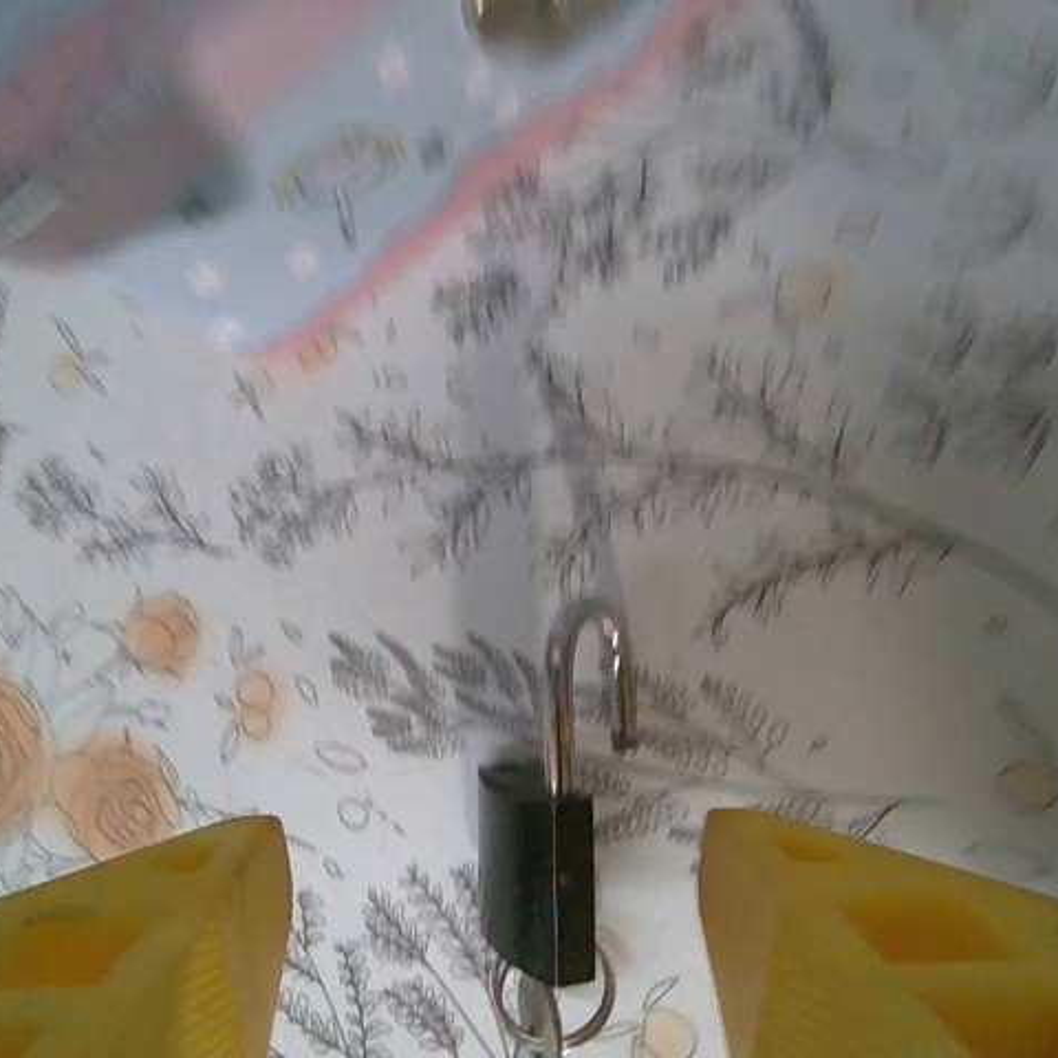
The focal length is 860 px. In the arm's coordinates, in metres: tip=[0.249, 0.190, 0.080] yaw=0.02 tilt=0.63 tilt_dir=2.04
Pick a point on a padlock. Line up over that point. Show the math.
Padlock: pixel (538, 871)
Going straight down, the gripper lands at: (602, 767)
Gap right in the image: about -0.007 m
Gap up in the image: about -0.014 m
Image right, in the arm's axes = (cos(yaw), sin(yaw)) = (cos(0.02), sin(0.02)) = (1.000, 0.020)
Image up, in the arm's axes = (-sin(yaw), cos(yaw)) = (-0.020, 1.000)
Move = gap right * image right + gap up * image up = -0.007 * (1.000, 0.020) + (-0.014) * (-0.020, 1.000) = (-0.007, -0.014) m
New position = tip + move = (0.249, 0.190) + (-0.007, -0.014) = (0.242, 0.176) m
Length of the move = sqrt((-0.007)^2 + (-0.014)^2) = 0.016 m
Lined up before the move (within 0.02 m)? 0.016 < 0.02, so yes
